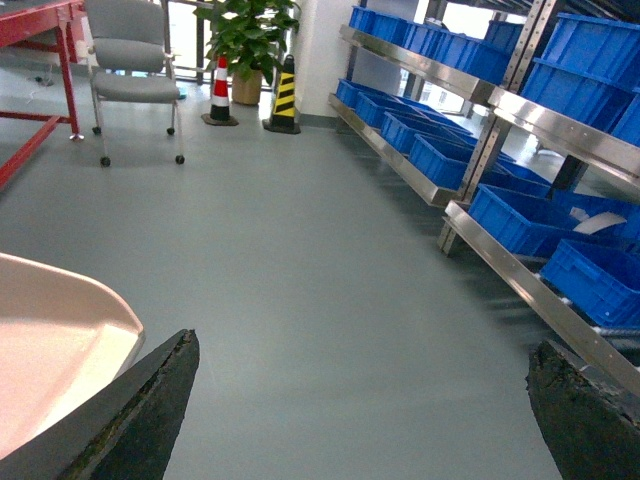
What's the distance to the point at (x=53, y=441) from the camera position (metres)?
0.06

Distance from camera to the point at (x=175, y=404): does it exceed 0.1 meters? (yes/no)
no

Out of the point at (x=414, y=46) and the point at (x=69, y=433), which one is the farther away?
point at (x=414, y=46)

